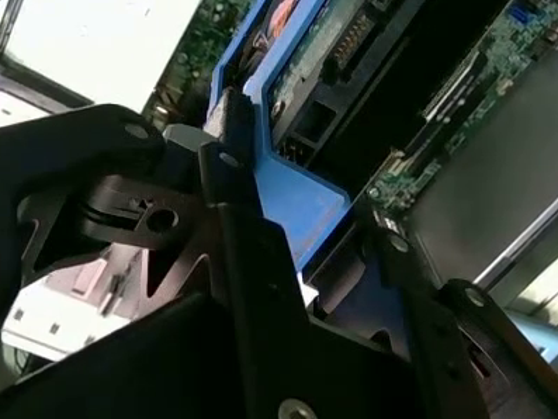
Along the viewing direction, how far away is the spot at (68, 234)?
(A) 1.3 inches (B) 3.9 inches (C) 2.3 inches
(B)
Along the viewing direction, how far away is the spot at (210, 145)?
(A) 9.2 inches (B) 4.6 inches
(B)
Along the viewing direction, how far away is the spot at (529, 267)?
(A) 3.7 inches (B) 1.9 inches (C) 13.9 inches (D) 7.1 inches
(C)
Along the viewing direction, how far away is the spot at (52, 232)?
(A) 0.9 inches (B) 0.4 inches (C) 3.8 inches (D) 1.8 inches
(C)
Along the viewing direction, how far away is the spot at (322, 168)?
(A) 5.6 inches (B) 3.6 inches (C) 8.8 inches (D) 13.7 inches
(A)
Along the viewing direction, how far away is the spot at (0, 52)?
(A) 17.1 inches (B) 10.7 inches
(B)
